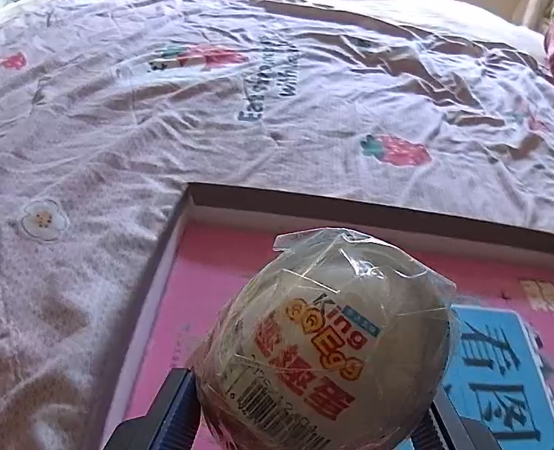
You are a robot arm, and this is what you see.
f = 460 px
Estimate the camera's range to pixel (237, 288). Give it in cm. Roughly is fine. 27 cm
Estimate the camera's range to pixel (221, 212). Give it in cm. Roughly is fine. 30 cm
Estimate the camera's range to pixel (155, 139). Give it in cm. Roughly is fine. 38 cm
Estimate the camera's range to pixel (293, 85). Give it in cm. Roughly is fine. 51 cm
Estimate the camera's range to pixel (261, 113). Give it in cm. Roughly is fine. 44 cm
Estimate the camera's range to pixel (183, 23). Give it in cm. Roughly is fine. 63 cm
